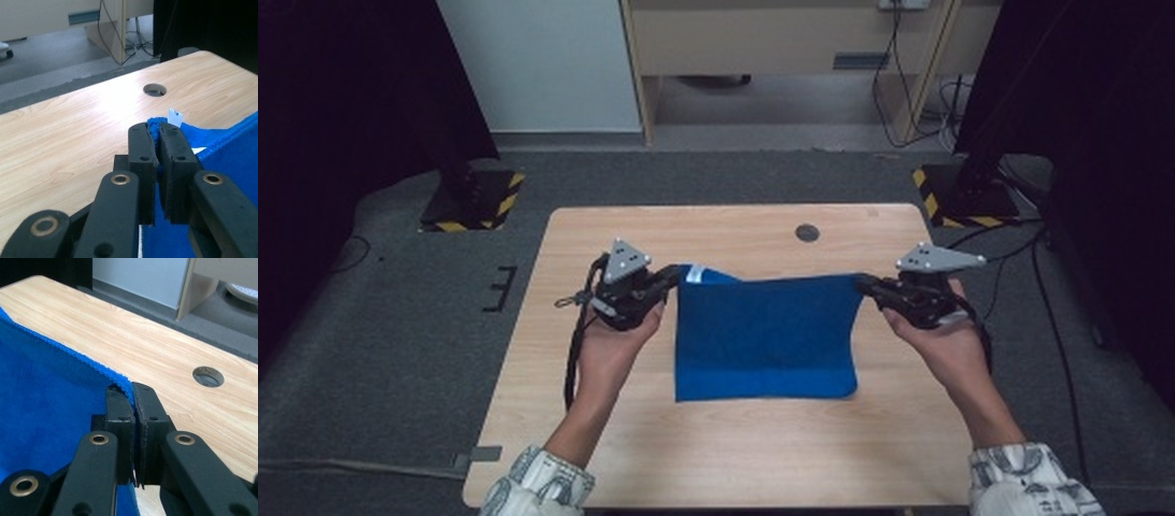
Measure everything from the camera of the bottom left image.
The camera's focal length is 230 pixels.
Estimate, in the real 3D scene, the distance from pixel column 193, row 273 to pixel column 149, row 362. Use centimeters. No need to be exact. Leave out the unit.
127

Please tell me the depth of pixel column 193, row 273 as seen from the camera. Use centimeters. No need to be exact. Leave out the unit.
144

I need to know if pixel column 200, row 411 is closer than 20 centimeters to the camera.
No.

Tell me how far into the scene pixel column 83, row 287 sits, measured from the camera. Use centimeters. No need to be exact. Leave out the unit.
164

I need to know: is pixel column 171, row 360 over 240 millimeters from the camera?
Yes.

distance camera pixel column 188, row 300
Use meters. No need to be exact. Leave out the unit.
1.60

